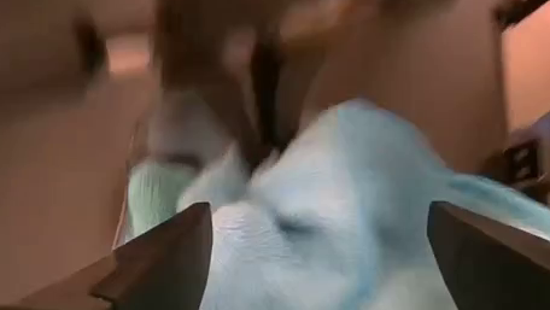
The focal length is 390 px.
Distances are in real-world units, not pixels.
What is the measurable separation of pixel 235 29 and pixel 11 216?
0.710ft

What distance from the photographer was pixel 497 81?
413 millimetres

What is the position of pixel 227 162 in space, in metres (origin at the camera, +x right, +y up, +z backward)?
(-0.021, -0.003, -0.174)

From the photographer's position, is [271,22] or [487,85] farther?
[487,85]

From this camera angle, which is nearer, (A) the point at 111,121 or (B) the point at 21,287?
(B) the point at 21,287

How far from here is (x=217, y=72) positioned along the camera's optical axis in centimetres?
14.9

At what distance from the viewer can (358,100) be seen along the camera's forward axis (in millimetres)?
360

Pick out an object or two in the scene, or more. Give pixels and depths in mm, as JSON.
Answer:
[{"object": "teal cloth", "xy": [315, 262], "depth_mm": 147}]

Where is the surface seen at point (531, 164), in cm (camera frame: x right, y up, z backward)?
(22.9, -0.9, -34.2)

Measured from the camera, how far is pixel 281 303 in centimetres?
13.9

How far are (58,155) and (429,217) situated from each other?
26.3 cm

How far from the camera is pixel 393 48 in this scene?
39.1 cm

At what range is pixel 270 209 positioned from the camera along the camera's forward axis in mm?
156

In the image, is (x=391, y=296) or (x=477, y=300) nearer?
(x=477, y=300)

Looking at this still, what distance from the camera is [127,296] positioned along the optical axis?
63 mm

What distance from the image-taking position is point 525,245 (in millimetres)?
74

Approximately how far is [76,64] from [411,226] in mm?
138

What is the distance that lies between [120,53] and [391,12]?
335mm
